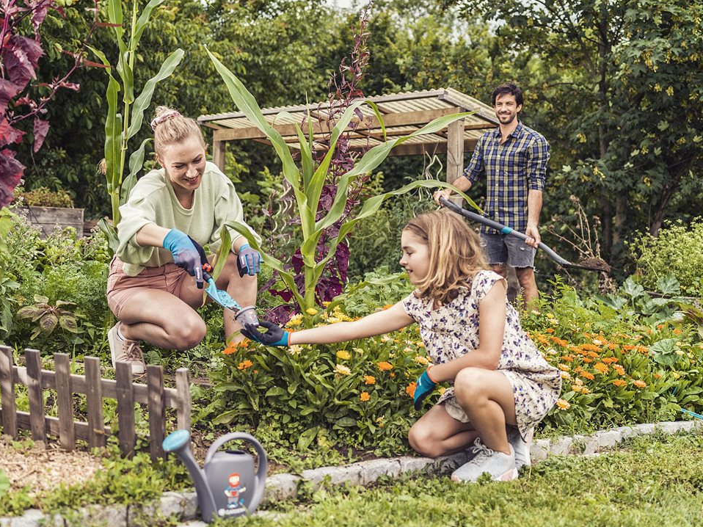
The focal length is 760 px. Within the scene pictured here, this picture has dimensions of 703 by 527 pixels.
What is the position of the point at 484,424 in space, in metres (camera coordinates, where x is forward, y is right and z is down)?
(2.91, 0.51, 0.61)

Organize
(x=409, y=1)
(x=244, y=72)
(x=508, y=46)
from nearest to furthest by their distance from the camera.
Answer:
(x=508, y=46) < (x=244, y=72) < (x=409, y=1)

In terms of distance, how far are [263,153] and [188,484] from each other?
636 inches

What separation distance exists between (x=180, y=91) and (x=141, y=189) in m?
10.8

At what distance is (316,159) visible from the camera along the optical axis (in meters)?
5.71

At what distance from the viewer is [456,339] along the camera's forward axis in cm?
306

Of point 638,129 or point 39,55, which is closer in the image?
point 39,55

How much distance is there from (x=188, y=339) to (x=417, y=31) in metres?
15.7

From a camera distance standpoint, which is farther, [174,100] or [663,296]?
[174,100]

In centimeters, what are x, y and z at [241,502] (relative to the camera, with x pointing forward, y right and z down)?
(245, -35, 76)

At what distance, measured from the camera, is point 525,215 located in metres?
5.73

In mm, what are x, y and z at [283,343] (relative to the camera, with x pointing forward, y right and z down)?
(2951, -262, 310)

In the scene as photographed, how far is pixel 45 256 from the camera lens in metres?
5.38

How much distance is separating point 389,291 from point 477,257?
2.09 meters

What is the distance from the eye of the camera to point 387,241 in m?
8.77

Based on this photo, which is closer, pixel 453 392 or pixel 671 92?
pixel 453 392

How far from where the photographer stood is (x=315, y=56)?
61.4 ft

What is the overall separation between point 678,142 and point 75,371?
7.33m

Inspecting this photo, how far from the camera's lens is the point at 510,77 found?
1132 cm

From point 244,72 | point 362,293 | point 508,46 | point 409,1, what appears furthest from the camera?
point 409,1

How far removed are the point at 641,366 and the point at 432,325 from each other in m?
1.63

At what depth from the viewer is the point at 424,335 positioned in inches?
123

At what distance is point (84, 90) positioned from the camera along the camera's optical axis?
11958mm
